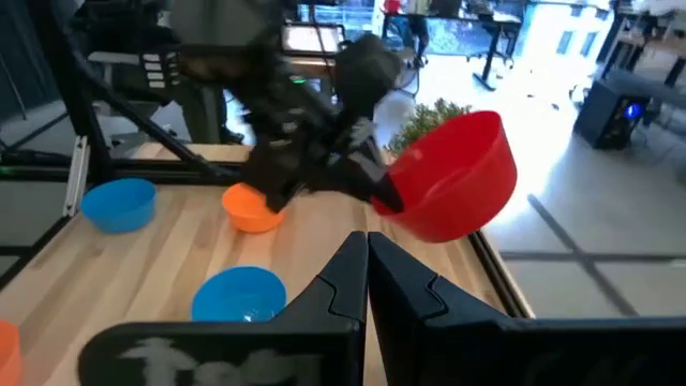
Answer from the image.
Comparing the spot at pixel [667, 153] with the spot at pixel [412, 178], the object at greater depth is the spot at pixel [667, 153].
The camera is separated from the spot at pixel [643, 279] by 173cm.
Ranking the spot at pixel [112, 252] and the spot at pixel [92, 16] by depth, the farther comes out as the spot at pixel [92, 16].
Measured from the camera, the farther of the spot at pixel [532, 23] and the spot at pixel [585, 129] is the spot at pixel [532, 23].
